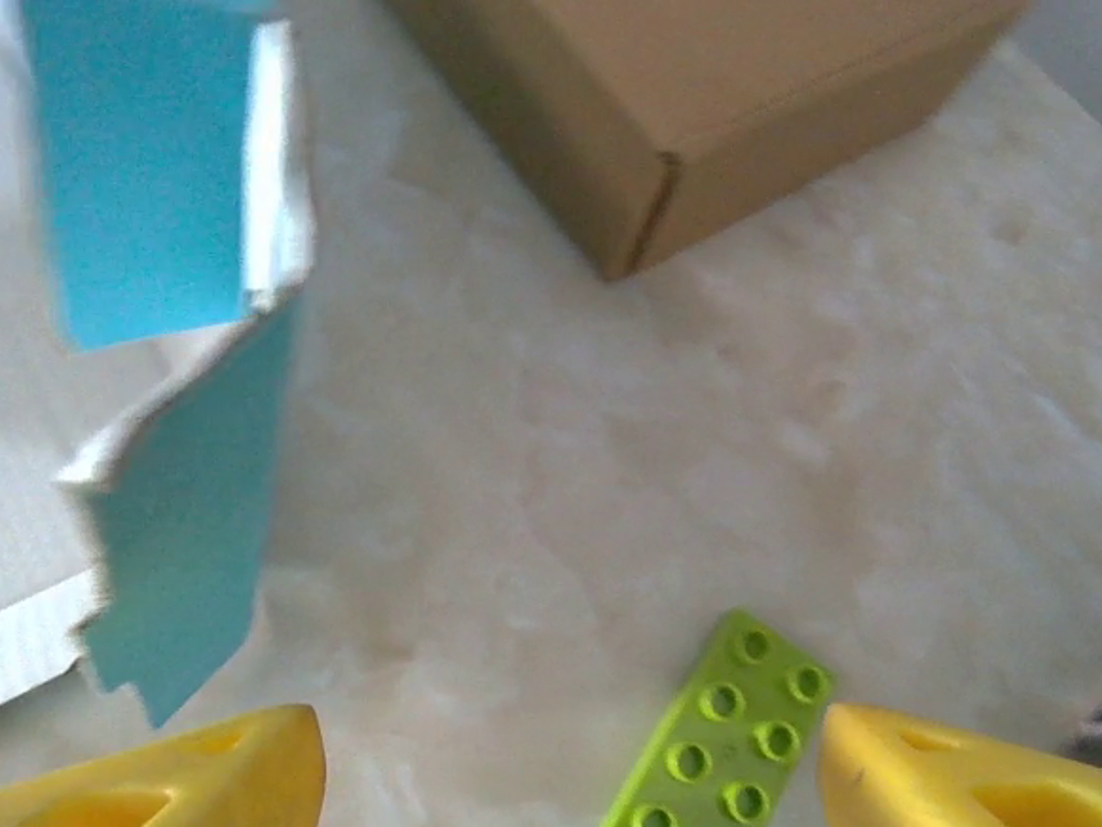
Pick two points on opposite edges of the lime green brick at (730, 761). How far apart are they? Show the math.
Real span ≈ 3.3 cm
Endpoints: (660, 720), (783, 792)
Apparent span = √((783 − 660)² + (792 − 720)²) = 143 px
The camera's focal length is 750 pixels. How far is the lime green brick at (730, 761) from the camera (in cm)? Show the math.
Distance = focal length × real span / apparent span = 750 × 3.3 / 143 = 17.3 cm
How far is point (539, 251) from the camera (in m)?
0.23
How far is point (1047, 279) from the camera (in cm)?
26.5
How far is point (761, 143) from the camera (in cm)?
20.5
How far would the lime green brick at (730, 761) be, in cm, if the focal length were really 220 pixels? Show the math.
Distance = focal length × real span / apparent span = 220 × 3.3 / 143 = 5.1 cm
